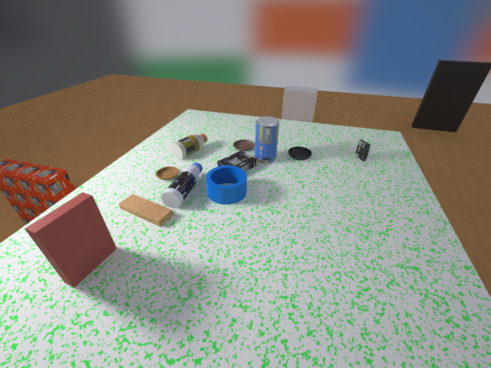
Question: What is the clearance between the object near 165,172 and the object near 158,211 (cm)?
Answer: 8 centimetres.

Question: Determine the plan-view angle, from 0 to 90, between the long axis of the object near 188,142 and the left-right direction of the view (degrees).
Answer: 53 degrees.

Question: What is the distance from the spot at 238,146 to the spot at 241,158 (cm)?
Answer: 12 centimetres.

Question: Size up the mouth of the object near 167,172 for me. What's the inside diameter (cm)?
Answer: 5 centimetres.

